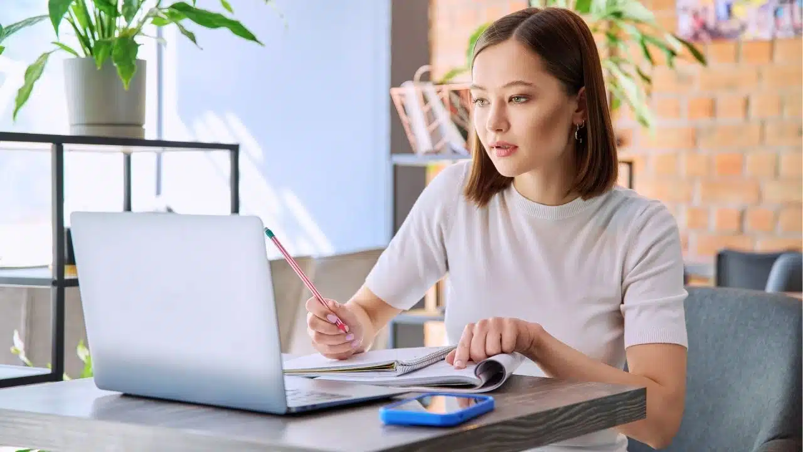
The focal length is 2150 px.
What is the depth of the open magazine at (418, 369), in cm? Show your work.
Edges: (286, 360), (513, 372)
Actual span ≈ 32.9 cm
Span in pixels = √((513 − 286)² + (372 − 360)²) = 227 px
Distance from the camera = focal length × actual span / span in pixels = 2150 × 32.9 / 227 = 311.6 cm
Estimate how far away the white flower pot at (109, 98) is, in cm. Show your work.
Edges: (65, 97), (146, 97)
Actual span ≈ 15.5 cm
Span in pixels = 146 − 65 = 81 px
Distance from the camera = focal length × actual span / span in pixels = 2150 × 15.5 / 81 = 411.4 cm
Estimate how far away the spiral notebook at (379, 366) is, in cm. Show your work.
Edges: (282, 369), (443, 360)
Actual span ≈ 23.8 cm
Span in pixels = √((443 − 282)² + (369 − 360)²) = 161 px
Distance from the camera = focal length × actual span / span in pixels = 2150 × 23.8 / 161 = 317.8 cm
